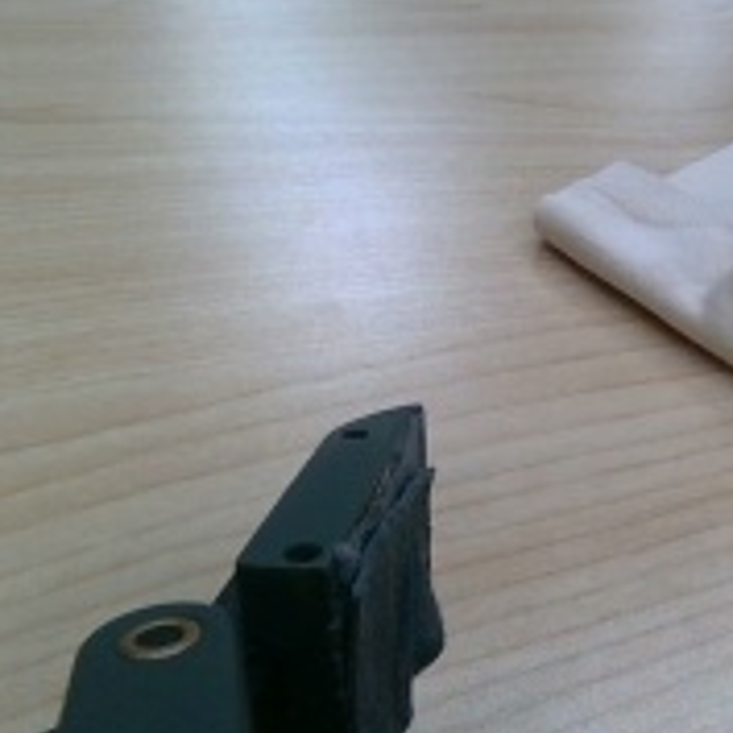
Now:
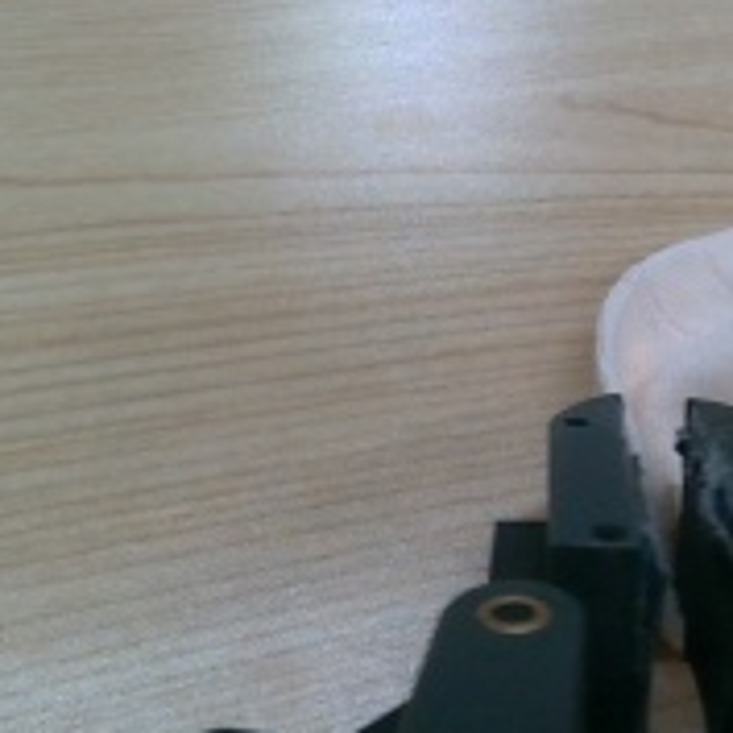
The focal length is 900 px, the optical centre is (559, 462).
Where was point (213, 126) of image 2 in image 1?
[264, 99]
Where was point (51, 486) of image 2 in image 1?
[193, 237]
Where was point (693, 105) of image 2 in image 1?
[553, 97]
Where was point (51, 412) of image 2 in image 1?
[188, 208]
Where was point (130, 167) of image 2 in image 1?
[218, 114]
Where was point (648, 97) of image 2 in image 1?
[524, 93]
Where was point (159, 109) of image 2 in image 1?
[231, 91]
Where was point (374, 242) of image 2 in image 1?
[364, 149]
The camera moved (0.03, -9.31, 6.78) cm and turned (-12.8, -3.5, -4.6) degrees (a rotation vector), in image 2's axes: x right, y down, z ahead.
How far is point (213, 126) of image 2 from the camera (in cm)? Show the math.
Match in image 1: (264, 99)
Lens distortion: small
Corrected for the turn = (264, 99) rotated by (12.8, 3.5, 4.6) degrees = (332, -177)
Shift in y = -177 - 126 = -303 px
Pixels from centre = -177 - 462 = -639 px
Depth = (focal length × move down - pixels from centre × move ahead) / shift = (900 × (-9.31) - (-639) × 6.78) / (-303) = (-8379 - (-4332.42)) / (-303) = -4046.58 / (-303) = 13.4 cm
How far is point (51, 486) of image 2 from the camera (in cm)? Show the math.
Match in image 1: (193, 237)
Lens distortion: small
Corrected for the turn = (193, 237) rotated by (12.8, 3.5, 4.6) degrees = (255, -14)
Shift in y = -14 - 486 = -500 px
Pixels from centre = -14 - 462 = -476 px
Depth = (focal length × move down - pixels from centre × move ahead) / shift = (900 × (-9.31) - (-476) × 6.78) / (-500) = (-8379 - (-3227.28)) / (-500) = -5151.72 / (-500) = 10.3 cm
